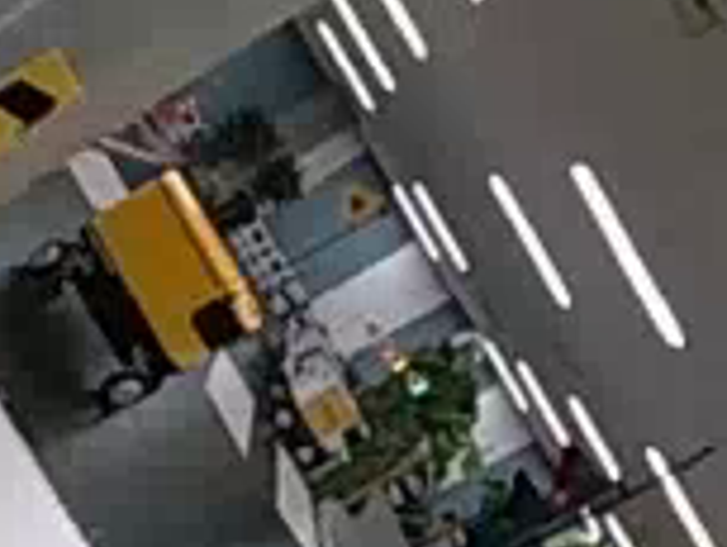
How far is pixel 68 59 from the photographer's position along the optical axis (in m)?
1.984

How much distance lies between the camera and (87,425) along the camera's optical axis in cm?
380.5

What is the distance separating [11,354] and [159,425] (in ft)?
5.262

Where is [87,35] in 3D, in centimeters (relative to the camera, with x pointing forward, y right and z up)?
(197.9, -54.1, 46.5)

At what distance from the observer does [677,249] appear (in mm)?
5800

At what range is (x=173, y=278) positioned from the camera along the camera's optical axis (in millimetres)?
4018

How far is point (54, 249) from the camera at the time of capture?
4053 millimetres

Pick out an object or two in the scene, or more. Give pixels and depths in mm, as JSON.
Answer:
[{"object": "yellow machine", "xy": [173, 263], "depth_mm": 4018}]

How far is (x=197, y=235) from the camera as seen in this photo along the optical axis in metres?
4.028

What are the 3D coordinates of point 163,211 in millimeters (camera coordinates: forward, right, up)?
(4018, -795, 243)

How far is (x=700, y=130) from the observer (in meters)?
4.664

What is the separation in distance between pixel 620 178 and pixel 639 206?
195 millimetres

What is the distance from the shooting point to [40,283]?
4.281m

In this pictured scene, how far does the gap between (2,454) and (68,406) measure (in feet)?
10.809
